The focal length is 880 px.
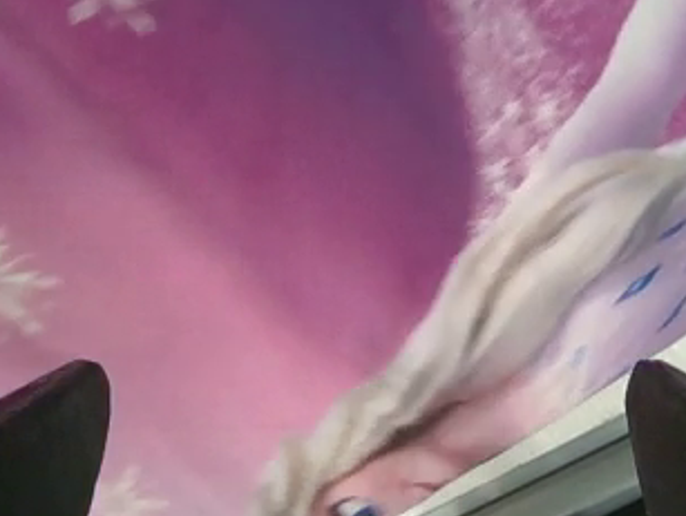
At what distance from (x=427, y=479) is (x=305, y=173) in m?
0.123

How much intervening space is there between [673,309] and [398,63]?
121 millimetres

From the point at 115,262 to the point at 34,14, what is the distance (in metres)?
0.073

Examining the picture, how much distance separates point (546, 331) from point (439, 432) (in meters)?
0.051

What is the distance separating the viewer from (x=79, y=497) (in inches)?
5.38

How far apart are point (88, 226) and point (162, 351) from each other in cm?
4.9

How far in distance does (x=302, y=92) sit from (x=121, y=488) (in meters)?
0.158

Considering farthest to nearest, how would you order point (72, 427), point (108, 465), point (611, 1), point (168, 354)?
point (108, 465) > point (168, 354) > point (611, 1) > point (72, 427)

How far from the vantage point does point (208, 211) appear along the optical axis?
247 millimetres

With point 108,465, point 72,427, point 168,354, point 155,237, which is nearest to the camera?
point 72,427

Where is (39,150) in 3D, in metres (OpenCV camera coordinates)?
(-0.081, -0.029, 0.238)

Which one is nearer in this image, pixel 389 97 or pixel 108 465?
pixel 389 97

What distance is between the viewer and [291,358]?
0.276 metres

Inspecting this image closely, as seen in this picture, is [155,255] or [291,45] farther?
[155,255]

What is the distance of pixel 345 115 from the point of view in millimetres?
238

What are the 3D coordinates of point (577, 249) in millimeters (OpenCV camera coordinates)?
(69, -3, 254)

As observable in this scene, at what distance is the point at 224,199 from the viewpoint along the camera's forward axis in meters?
0.245

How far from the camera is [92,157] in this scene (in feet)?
0.781

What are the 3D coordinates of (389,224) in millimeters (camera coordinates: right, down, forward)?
(14, -10, 254)

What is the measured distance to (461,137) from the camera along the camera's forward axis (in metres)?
0.242

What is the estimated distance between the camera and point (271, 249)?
0.837ft

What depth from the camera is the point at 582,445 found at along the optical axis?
1.016ft
